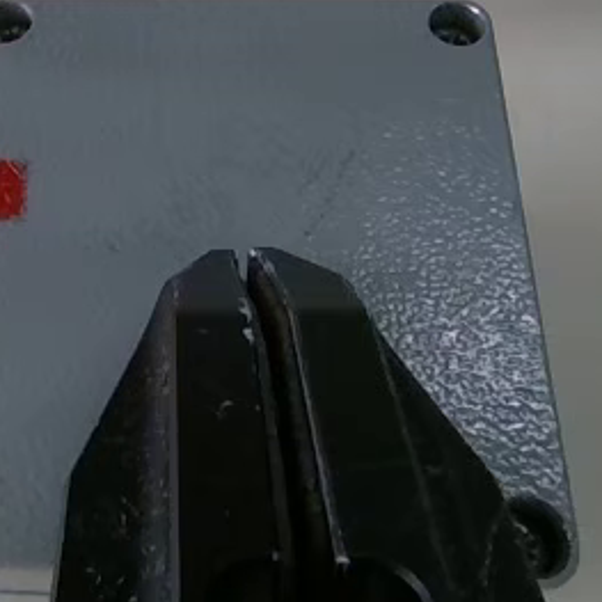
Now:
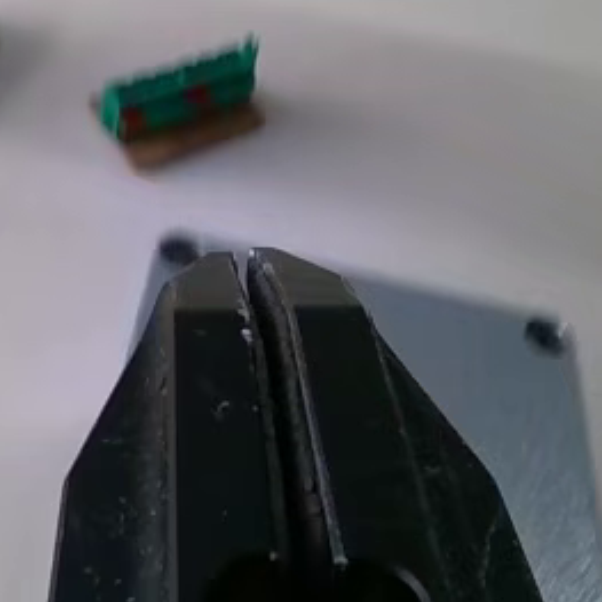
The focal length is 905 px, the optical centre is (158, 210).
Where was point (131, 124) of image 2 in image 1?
out of view
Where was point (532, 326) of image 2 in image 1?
[447, 22]
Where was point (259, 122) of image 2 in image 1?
out of view
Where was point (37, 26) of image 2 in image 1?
out of view
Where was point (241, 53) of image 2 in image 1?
out of view
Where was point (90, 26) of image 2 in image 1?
out of view
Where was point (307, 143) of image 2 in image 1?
out of view
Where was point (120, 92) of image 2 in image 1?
out of view
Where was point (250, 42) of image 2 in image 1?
out of view
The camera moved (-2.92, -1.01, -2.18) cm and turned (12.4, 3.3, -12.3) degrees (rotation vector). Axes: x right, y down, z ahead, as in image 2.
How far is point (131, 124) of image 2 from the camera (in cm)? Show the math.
In image 1: out of view, so can't triangulate
Depth by eye ≈ 24.1 cm
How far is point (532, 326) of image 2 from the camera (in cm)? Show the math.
In image 1: (447, 22)
Lens distortion: small
Without the rotation = (447, 22) rotated by (-12.4, -3.3, 12.3) degrees = (399, 279)
Shift in x = 399 - 532 = -133 px
Pixels from centre = 399 - 158 = 241 px
Depth = (focal length × move right - pixels from centre × move ahead) / shift = (905 × (-2.92) - 241 × (-2.18)) / (-133) = (-2642.6 - (-525.38)) / (-133) = -2117.22 / (-133) = 15.9 cm
